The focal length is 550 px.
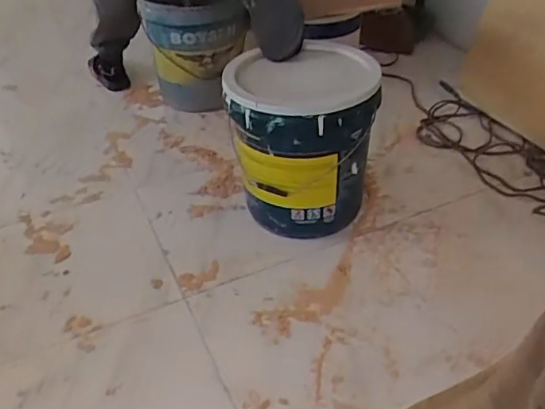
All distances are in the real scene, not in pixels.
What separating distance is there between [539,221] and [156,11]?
1.00 m

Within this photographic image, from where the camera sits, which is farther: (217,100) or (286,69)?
(217,100)

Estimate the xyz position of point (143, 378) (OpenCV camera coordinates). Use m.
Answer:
(-0.215, 0.289, 0.908)

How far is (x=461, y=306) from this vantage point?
981 millimetres

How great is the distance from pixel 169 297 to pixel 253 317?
17.1 centimetres

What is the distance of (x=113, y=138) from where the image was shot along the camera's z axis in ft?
4.82

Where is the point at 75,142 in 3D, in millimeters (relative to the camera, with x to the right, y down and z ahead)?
(-510, -159, 1408)

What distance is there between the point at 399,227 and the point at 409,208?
0.07m

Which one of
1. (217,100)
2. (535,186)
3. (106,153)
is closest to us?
(535,186)

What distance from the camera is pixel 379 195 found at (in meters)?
1.23

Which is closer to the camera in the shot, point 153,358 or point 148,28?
point 153,358

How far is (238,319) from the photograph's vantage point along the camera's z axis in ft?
3.24

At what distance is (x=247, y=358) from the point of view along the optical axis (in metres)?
0.92

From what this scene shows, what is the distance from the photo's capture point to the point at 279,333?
96.7 centimetres

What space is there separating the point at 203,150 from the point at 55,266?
46.8cm

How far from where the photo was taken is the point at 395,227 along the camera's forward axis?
1.15 meters

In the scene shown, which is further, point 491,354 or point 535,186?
point 535,186

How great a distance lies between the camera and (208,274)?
3.562 ft

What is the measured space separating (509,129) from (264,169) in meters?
0.70

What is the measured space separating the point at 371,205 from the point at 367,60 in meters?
0.31

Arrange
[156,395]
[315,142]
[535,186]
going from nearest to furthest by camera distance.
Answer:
[156,395]
[315,142]
[535,186]

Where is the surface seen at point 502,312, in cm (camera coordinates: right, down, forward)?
(40.4, 19.0, 96.1)

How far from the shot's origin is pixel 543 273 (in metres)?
1.03
